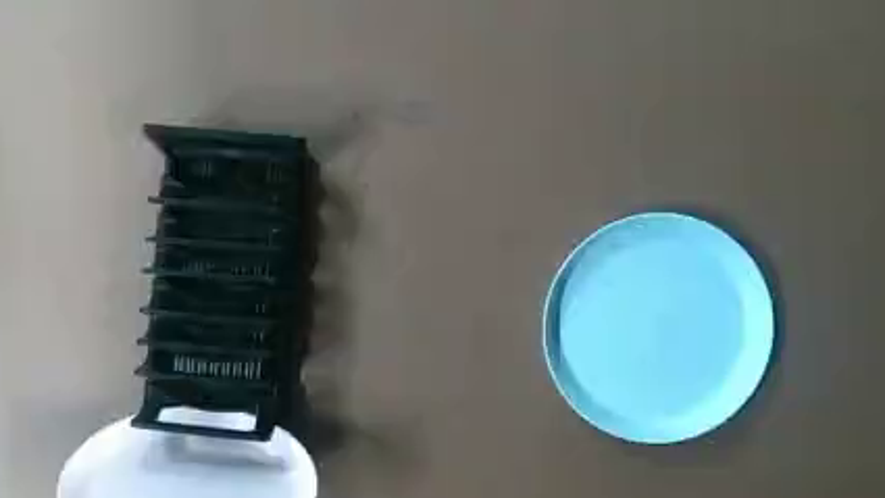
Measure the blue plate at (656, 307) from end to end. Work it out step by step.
True span ~ 18.5 cm
Edges: (659, 213), (659, 442)
Span in the image = 442 - 213 = 229 px
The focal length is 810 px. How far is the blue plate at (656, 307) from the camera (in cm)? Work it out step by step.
Distance from the camera = focal length * true span / span in the image = 810 * 18.5 / 229 = 65.4 cm
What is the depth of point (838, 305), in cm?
65.4
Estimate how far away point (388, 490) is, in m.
0.67
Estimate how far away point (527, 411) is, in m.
0.67
